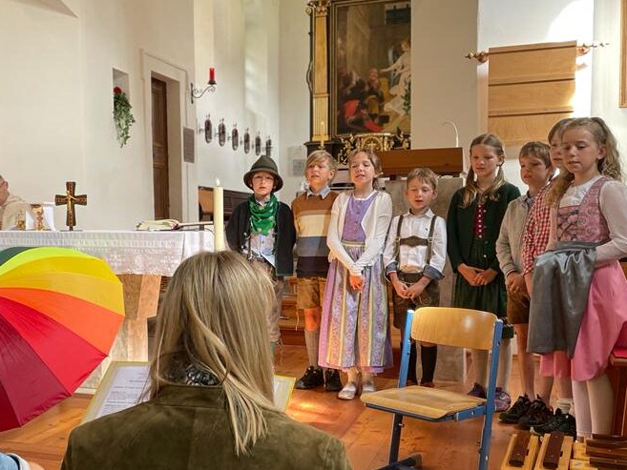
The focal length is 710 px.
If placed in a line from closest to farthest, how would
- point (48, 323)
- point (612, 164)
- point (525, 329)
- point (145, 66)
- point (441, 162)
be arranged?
point (48, 323) → point (612, 164) → point (525, 329) → point (441, 162) → point (145, 66)

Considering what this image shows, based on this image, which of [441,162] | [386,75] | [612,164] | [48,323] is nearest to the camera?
[48,323]

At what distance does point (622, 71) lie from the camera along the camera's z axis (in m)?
6.40

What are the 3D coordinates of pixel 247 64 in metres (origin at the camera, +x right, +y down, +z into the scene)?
(-1.19, -3.07, 12.83)

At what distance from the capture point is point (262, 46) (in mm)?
13247

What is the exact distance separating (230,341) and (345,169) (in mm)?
9960

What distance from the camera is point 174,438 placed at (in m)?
1.01

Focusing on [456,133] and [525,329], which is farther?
[456,133]

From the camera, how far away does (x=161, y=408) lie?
1036 mm

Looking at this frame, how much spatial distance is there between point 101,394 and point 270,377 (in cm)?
117

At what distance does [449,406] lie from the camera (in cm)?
271

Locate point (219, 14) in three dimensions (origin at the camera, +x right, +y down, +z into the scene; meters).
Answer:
(-1.48, -3.46, 11.21)

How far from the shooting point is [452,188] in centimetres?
494

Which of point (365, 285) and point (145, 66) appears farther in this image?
point (145, 66)

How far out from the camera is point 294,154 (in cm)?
1385

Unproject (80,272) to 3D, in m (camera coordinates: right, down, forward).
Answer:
(-0.76, 0.12, 2.27)

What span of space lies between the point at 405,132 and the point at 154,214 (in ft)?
17.2

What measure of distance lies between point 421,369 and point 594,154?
6.30ft

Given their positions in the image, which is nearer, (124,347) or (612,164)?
(612,164)

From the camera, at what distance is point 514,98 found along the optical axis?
6018 mm

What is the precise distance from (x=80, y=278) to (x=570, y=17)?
5.04m

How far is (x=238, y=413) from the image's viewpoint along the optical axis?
1001 mm

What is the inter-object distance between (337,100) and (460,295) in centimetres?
857
